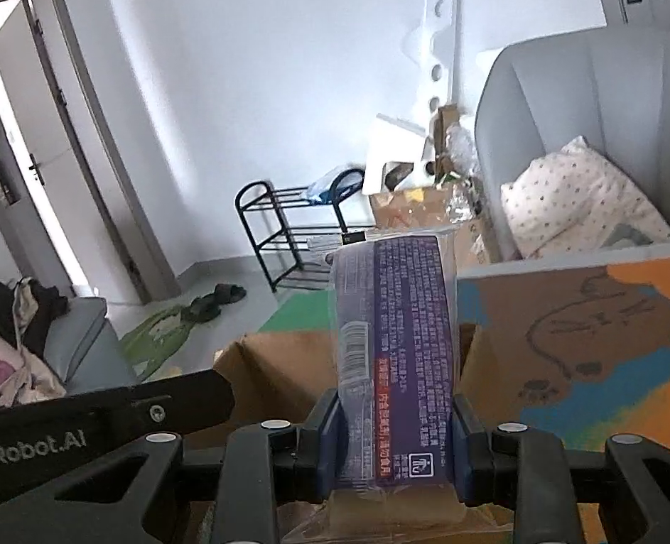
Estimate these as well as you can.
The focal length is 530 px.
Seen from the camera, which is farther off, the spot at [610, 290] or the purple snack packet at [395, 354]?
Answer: spot at [610, 290]
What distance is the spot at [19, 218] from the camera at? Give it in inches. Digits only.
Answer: 136.6
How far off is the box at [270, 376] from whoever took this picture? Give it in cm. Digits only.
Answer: 32.1
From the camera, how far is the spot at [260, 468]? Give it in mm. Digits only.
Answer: 83
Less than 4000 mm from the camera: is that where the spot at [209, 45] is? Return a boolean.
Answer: true
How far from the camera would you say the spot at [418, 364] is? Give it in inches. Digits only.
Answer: 5.4
